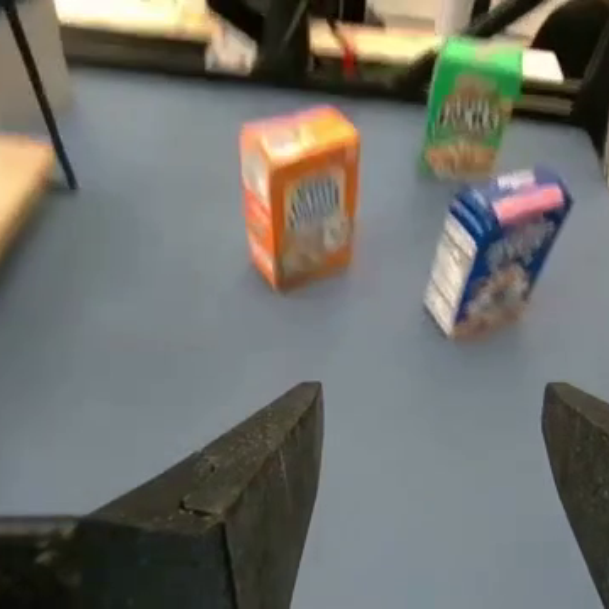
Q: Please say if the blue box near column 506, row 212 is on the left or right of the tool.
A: right
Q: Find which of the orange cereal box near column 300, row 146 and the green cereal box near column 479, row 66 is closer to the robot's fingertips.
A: orange cereal box
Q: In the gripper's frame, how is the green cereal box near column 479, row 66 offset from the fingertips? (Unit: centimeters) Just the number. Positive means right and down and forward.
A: 6.8, -9.1, 40.9
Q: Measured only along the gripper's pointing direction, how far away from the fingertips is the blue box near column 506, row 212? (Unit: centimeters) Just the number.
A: 24.2
